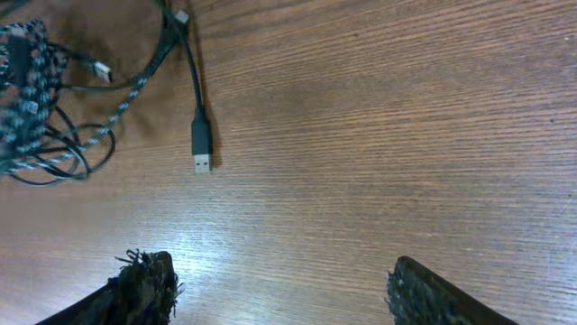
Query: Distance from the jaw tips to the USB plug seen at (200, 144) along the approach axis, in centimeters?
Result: 13.3 centimeters or so.
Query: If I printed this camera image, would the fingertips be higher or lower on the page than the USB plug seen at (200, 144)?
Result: The fingertips are lower in the camera image.
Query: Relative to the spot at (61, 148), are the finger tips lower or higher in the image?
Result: In the image, the finger tips appear lower than the spot at (61, 148).
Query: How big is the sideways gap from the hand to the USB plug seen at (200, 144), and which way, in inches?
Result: Close to 2.6 inches to the left.
